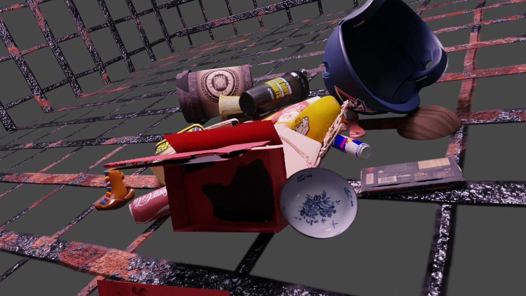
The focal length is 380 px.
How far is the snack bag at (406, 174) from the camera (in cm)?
61.2
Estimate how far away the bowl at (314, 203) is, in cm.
56.9
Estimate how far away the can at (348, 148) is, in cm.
74.6
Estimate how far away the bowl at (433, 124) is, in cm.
75.3
